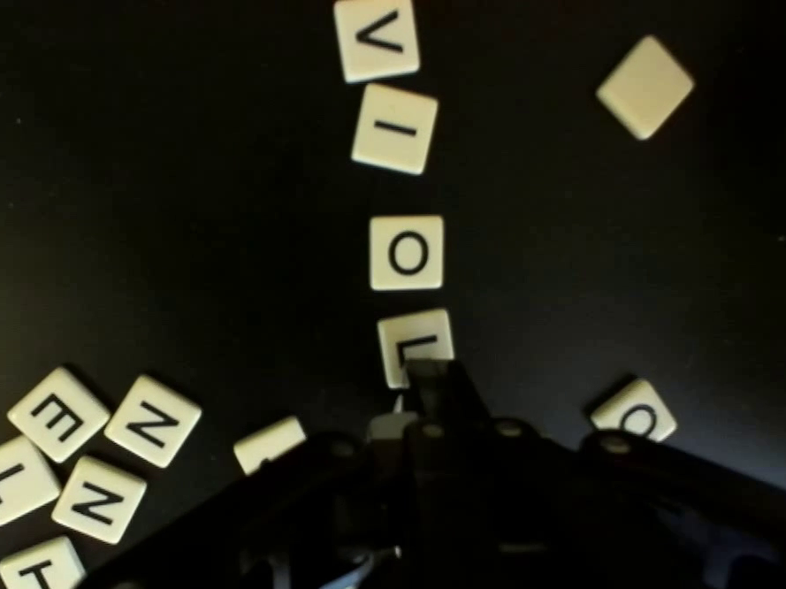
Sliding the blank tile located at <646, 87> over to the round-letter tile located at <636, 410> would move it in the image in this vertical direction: down.
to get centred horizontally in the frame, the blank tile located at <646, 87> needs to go left.
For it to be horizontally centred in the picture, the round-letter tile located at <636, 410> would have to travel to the left.
